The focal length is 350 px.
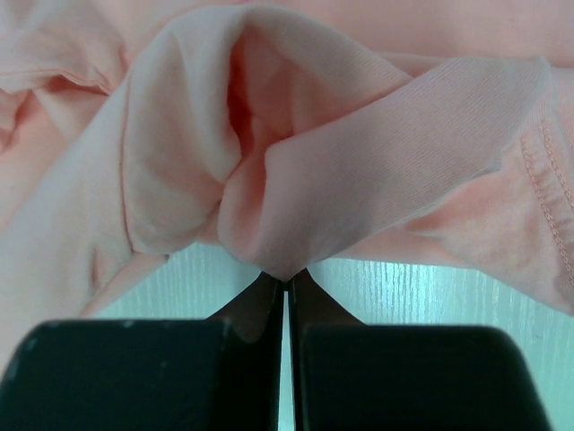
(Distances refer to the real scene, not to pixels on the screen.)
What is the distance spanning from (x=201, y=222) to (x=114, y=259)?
3.5cm

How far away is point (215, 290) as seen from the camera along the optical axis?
163 millimetres

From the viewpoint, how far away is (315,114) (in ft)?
0.371

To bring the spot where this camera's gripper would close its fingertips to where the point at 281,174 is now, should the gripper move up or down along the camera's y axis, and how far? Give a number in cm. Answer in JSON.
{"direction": "up", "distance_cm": 3.0}

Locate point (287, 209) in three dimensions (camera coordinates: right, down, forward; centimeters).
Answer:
(-0.1, -0.3, 10.8)

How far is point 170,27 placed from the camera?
98 mm

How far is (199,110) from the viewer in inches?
4.11

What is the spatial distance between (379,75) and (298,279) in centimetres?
6.6

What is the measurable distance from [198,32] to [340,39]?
4.0cm

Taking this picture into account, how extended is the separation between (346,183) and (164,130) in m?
0.058

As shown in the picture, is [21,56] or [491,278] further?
[491,278]

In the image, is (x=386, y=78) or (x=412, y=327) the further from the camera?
(x=386, y=78)

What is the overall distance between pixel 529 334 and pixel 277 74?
156 mm

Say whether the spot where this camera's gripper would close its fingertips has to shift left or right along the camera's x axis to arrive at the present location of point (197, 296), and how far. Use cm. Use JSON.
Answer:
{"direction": "left", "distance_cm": 4.2}

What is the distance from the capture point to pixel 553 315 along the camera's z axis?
155mm

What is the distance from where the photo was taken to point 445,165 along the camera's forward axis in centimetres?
10.3

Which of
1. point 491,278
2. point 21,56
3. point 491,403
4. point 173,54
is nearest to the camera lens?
point 491,403

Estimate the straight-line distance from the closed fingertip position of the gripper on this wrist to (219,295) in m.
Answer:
0.040

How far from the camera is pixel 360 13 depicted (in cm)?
13.8

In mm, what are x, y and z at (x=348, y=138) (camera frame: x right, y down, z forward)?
(17, -24, 104)

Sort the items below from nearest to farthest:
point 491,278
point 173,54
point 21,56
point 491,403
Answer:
1. point 491,403
2. point 173,54
3. point 21,56
4. point 491,278

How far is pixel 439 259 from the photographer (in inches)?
5.68

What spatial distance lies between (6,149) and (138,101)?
0.331 feet

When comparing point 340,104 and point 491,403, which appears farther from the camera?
point 340,104

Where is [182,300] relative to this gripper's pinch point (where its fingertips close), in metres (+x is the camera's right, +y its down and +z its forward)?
(-0.050, 0.022, 0.015)

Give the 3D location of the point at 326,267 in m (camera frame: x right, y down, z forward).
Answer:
(0.016, 0.022, 0.158)

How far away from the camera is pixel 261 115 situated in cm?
11.7
